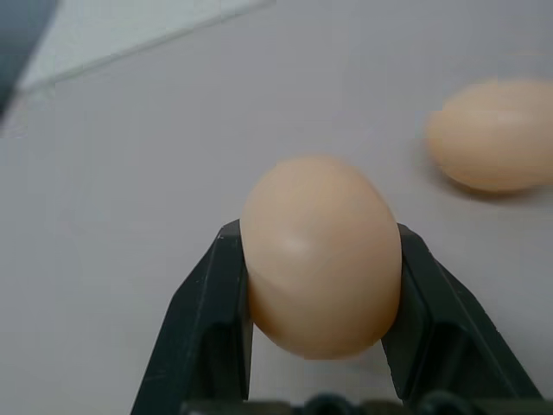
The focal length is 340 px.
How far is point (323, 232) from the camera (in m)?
0.067
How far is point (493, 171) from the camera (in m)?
0.111
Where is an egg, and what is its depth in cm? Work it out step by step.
Pixel: (321, 242)
Edge pixels: (246, 266), (400, 248)
Size in the image = sqrt((400 - 246)^2 + (266 - 248)^2) = 155 px
Physical size: about 3.2 cm
Depth = focal length * physical size / size in the image = 340 * 3.2 / 155 = 7.0 cm
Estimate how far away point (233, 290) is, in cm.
6.4
